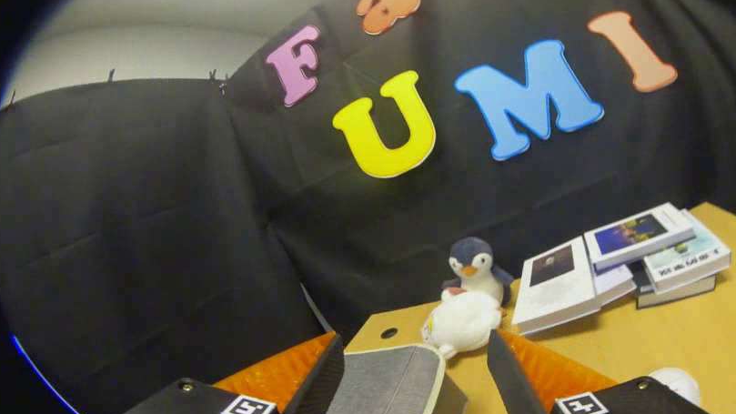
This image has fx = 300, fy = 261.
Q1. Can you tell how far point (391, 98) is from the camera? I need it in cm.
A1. Roughly 86.7 centimeters

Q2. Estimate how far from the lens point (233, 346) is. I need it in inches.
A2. Roughly 32.8 inches

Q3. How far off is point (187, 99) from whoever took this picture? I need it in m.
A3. Roughly 1.007 meters

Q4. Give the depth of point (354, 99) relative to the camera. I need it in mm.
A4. Roughly 932 millimeters

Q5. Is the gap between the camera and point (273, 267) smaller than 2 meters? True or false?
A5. True

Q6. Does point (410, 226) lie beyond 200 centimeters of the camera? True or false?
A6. False

